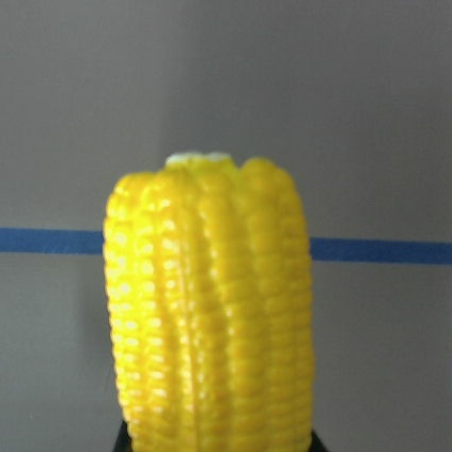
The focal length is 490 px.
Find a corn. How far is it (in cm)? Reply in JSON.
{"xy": [206, 248], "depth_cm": 10.5}
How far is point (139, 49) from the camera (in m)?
0.20
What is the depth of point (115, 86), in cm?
19.5
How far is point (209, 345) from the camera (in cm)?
10.6
